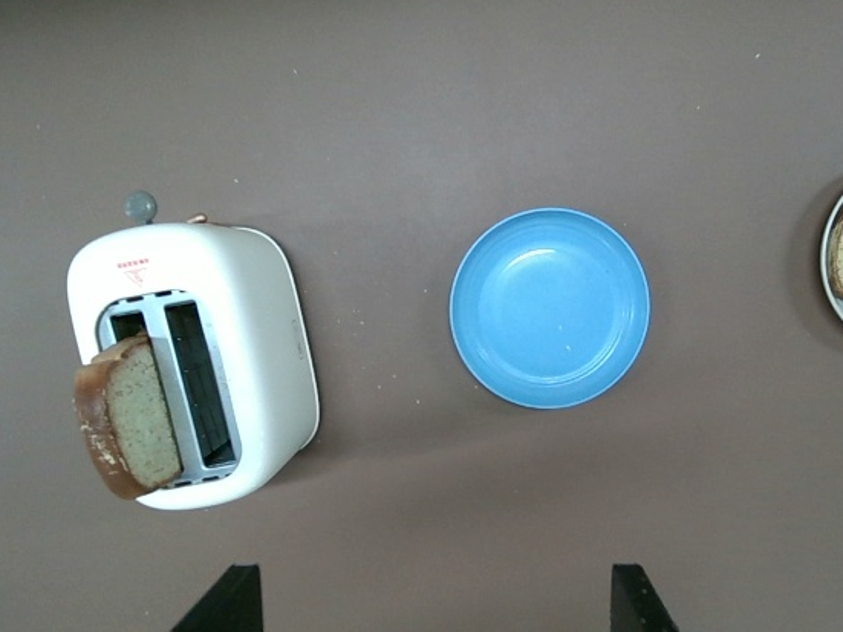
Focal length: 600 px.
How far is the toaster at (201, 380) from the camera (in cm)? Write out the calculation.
True size ≈ 21.8 cm
Opposite edges: (165, 224), (229, 501)
Size in pixels = √((229 − 165)² + (501 − 224)²) = 284 px
Distance = focal length × true size / size in pixels = 600 × 21.8 / 284 = 46.1 cm
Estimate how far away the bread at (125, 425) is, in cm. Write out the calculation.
True size ≈ 10.3 cm
Opposite edges: (106, 349), (143, 493)
Size in pixels = √((143 − 106)² + (493 − 349)²) = 149 px
Distance = focal length × true size / size in pixels = 600 × 10.3 / 149 = 41.5 cm
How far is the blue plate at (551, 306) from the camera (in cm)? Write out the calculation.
True size ≈ 19.9 cm
Opposite edges: (550, 208), (550, 407)
Size in pixels = 407 − 208 = 199 px
Distance = focal length × true size / size in pixels = 600 × 19.9 / 199 = 60.0 cm
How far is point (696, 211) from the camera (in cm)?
60.2
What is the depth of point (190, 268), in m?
0.440
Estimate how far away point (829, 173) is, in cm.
60.0
